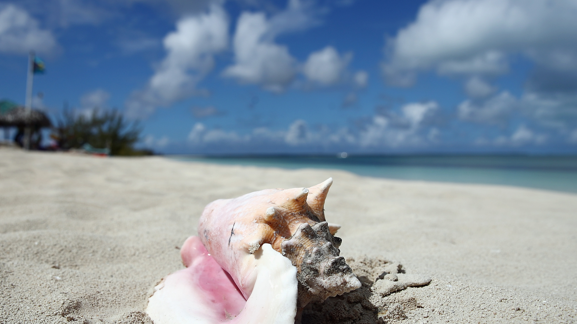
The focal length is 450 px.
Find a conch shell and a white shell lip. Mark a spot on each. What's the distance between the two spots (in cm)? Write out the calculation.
Conch shell: pixel (250, 278), depth ≈ 37.8 cm
White shell lip: pixel (211, 314), depth ≈ 38.9 cm
Offset in the image plane ≈ 4.7 cm
Depth offset = 38.9 - 37.8 = 1.1 cm
Total distance = √(offset in the image plane² + depth offset²) = √(4.7² + 1.1²) = 4.8 cm
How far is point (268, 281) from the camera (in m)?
0.37
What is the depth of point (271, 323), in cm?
35.8
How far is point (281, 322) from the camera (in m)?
0.36
